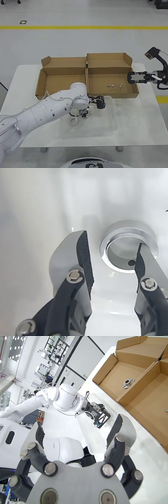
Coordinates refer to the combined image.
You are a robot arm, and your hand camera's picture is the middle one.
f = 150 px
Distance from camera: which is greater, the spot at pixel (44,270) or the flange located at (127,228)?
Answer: the spot at pixel (44,270)
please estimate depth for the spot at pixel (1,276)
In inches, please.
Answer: 5.4 inches
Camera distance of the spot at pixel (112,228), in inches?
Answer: 4.8 inches
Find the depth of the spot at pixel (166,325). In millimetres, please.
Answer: 63 millimetres
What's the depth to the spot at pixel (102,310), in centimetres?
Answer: 20.9 centimetres
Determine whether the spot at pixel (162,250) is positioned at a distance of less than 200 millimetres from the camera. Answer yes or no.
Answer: yes
